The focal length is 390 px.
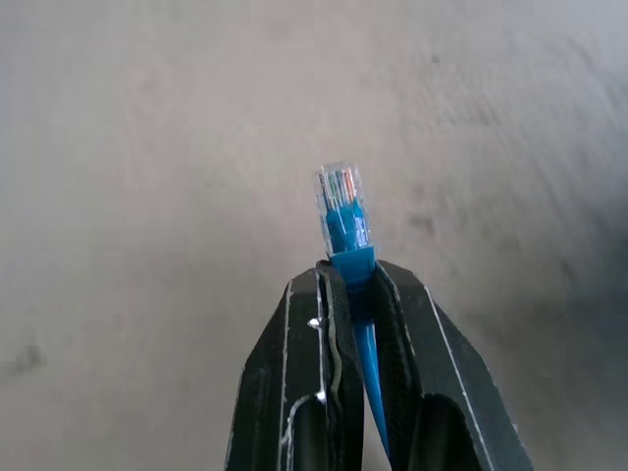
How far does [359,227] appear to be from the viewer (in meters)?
0.09

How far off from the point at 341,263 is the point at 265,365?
3.5 centimetres

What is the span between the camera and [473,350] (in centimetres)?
6.6

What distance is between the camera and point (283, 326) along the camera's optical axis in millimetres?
69

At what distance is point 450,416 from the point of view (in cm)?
5.8

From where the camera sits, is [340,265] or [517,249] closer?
[340,265]

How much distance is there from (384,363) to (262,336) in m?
0.02

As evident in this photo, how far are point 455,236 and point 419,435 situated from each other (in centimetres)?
8.7

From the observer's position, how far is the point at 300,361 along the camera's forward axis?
6.2 centimetres

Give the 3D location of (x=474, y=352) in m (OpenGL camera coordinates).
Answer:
(0.028, -0.020, -0.066)

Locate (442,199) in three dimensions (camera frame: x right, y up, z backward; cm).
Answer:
(4.8, 1.3, -13.9)

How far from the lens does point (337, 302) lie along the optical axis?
0.07 meters

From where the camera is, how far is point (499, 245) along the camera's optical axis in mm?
132

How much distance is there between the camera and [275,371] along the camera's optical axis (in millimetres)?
61

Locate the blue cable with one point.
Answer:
(339,210)

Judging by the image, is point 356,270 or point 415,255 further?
point 415,255

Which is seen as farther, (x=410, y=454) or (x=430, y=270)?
(x=430, y=270)
